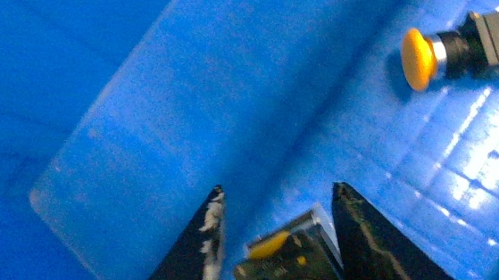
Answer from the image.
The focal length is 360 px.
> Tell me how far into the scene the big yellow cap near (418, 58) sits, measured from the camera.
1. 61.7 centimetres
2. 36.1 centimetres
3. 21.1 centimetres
3. 21.1 centimetres
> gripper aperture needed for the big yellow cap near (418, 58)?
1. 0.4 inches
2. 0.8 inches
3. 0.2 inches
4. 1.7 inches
2. 0.8 inches
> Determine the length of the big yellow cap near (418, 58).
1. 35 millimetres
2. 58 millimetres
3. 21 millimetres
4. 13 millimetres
1. 35 millimetres
